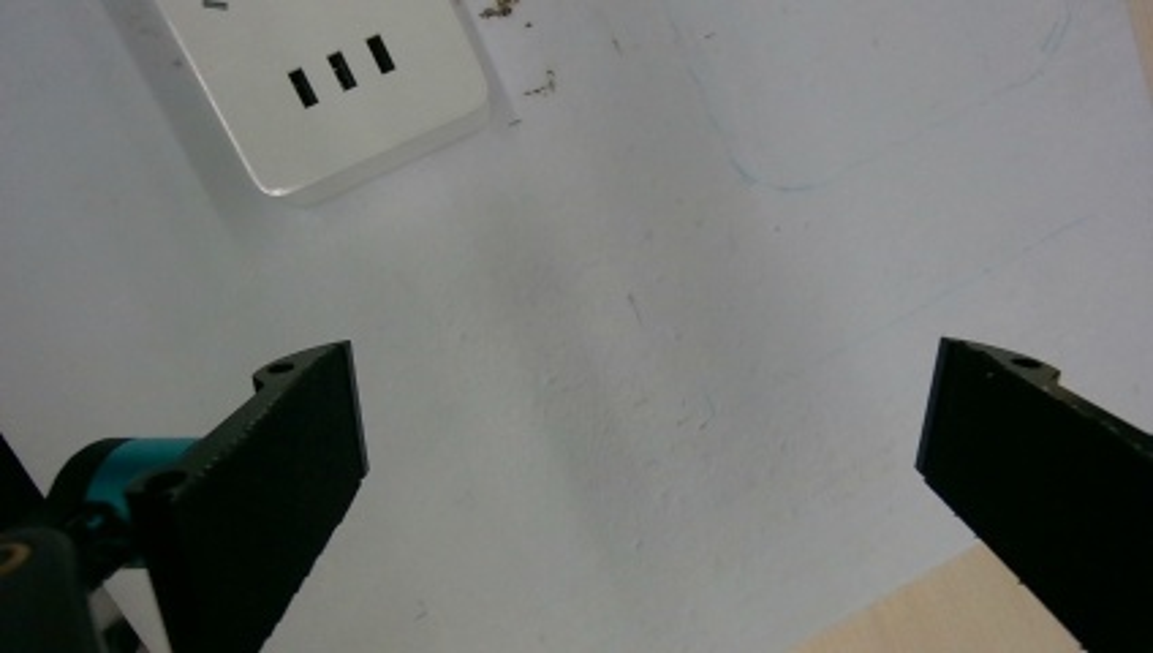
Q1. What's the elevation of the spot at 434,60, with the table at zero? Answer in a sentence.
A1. It's 2.9 centimetres up.

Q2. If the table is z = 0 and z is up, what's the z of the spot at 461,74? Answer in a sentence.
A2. It's 2.9 centimetres up.

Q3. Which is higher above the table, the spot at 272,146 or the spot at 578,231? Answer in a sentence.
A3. The spot at 272,146 is higher.

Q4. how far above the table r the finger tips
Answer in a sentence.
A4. The drop is 13.4 centimetres.

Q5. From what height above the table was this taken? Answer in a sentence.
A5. It's 24.3 centimetres up.

